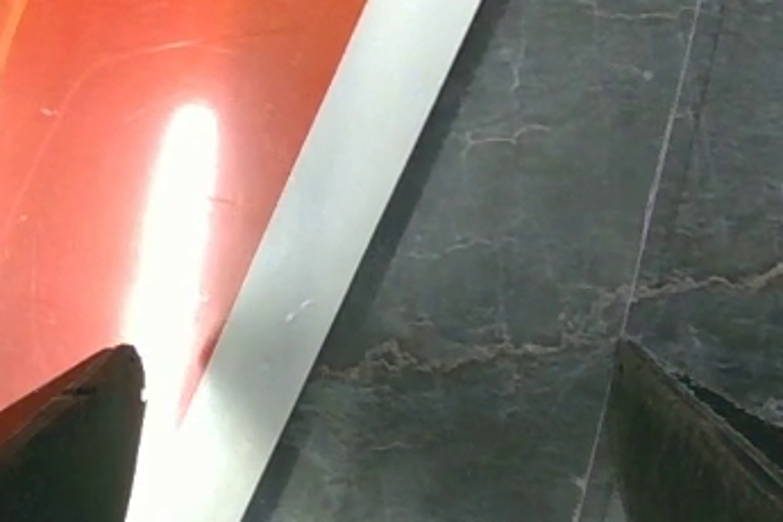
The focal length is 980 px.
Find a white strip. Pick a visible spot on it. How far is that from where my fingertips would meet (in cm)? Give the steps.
Where the fingertips would meet: pixel (371, 366), depth ~ 14.9 cm
White strip: pixel (287, 296), depth ~ 16.3 cm
Forward = object depth - fingertip depth = 16.3 - 14.9 = 1.4 cm
Right of the fingertips ~ -1.4 cm
Down from the fingertips ~ -1.0 cm
Total distance = sqrt(forward**2 + right**2 + down**2) = sqrt(1.4**2 + (-1.4)**2 + (-1.0)**2) = 2.2 cm
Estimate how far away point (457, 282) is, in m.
0.159
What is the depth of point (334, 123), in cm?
15.7
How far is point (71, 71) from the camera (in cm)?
16.9
